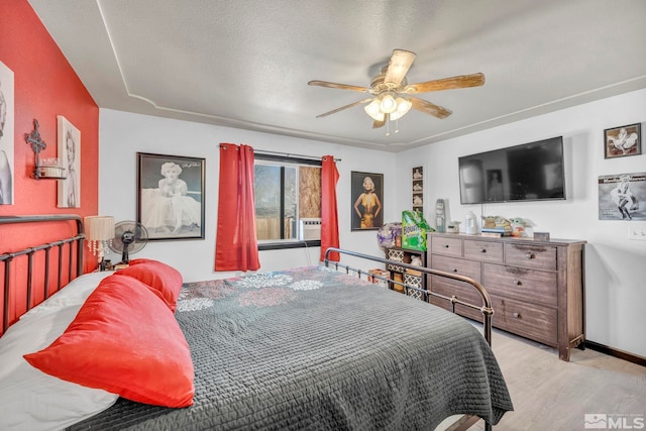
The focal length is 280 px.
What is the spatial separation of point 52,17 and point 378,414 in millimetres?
2593

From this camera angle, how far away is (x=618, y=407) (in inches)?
75.6

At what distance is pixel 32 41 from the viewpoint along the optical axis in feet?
4.95

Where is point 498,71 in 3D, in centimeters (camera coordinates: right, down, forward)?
(137, -113, 220)

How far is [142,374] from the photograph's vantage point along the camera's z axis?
838 mm

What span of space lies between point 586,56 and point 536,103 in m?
0.86

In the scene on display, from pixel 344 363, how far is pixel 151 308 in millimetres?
856

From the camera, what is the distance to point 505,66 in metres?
2.13

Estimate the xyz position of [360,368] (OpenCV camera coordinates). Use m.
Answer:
(0.15, 0.62, 1.14)

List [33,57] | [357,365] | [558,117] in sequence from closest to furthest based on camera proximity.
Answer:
1. [357,365]
2. [33,57]
3. [558,117]

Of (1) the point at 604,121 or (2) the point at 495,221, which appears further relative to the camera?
(2) the point at 495,221

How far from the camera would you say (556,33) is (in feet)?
5.75

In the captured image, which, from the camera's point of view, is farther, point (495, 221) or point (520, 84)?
point (495, 221)

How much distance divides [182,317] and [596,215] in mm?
3711

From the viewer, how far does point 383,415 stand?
1121mm

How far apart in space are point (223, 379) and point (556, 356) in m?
3.04

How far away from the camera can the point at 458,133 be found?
3.82m

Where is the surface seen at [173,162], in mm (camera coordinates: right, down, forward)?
(-1710, -610, 3207)

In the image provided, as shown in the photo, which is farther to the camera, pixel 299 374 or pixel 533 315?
pixel 533 315

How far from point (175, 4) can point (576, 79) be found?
9.85ft

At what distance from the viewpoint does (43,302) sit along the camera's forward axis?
4.59 feet

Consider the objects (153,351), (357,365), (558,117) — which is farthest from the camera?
(558,117)

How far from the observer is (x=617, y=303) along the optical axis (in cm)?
261
